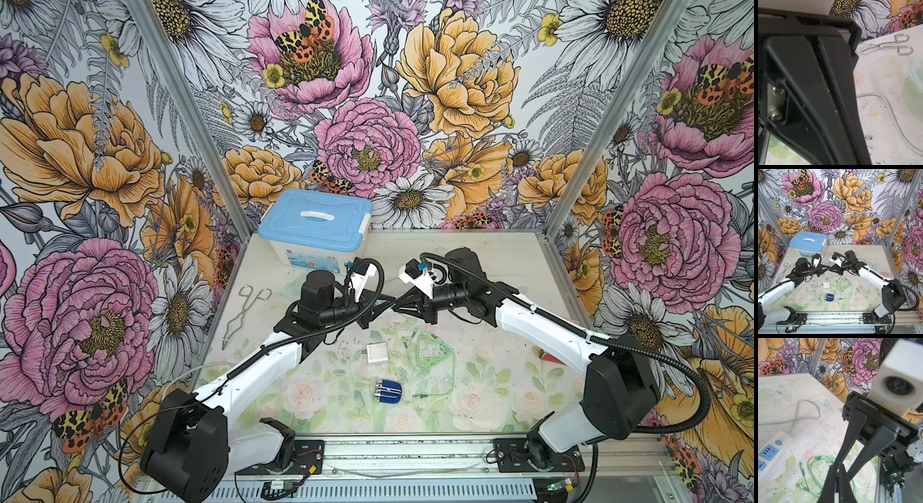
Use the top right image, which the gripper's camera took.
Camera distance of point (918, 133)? It's roughly 33.0 centimeters from the lens.
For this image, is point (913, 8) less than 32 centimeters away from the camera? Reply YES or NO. NO
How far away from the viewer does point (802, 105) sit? That's 9.4 centimeters.
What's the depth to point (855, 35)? 14.8 centimeters, roughly.
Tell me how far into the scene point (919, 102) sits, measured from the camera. 38.2 centimeters, roughly.
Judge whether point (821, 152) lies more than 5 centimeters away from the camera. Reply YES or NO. YES
